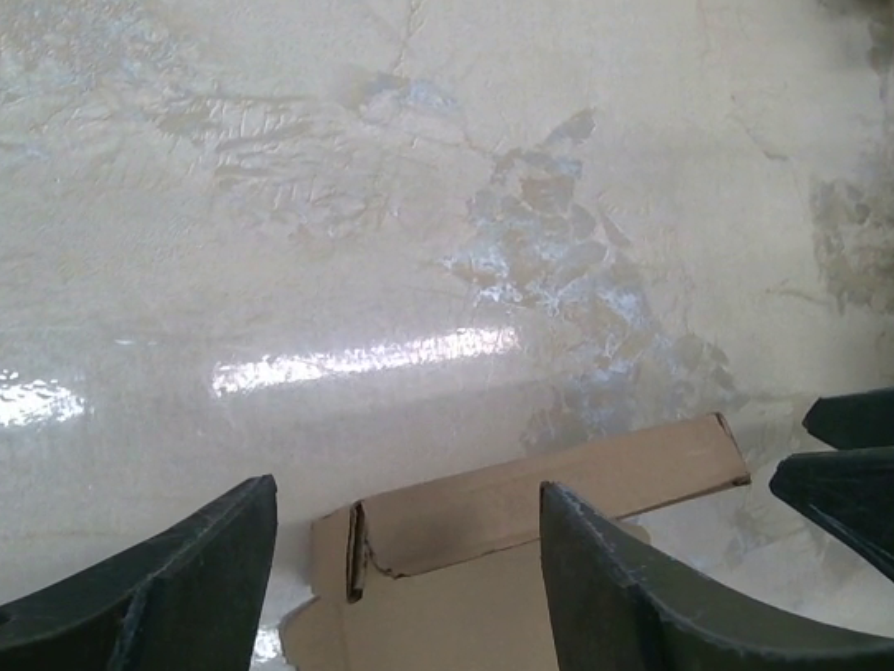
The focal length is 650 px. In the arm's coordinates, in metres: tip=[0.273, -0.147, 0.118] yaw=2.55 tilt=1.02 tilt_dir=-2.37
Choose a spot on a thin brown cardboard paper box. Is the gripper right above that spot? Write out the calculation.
Thin brown cardboard paper box: at (421, 652)
Spot straight below the gripper: (375, 490)
Error right in the image ≈ 0.040 m
Error up in the image ≈ -0.065 m
Image right, in the arm's axes = (cos(yaw), sin(yaw)) = (cos(2.55), sin(2.55)) = (-0.830, 0.558)
Image up, in the arm's axes = (-sin(yaw), cos(yaw)) = (-0.558, -0.830)
Move = error right × image right + error up × image up = 0.040 × (-0.830, 0.558) + (-0.065) × (-0.558, -0.830) = (0.003, 0.076) m
New position = tip + move = (0.273, -0.147) + (0.003, 0.076) = (0.276, -0.071) m
Length of the move = √(0.003² + 0.076²) = 0.076 m
Lined up (within 0.02 m)? 0.076 ≥ 0.02, so no
